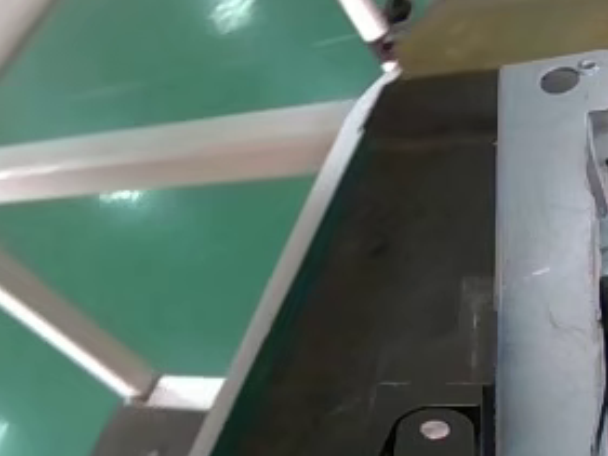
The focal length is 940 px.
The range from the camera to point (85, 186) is 0.65 metres.
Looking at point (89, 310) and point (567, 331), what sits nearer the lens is point (567, 331).
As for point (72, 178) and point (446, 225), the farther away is point (72, 178).
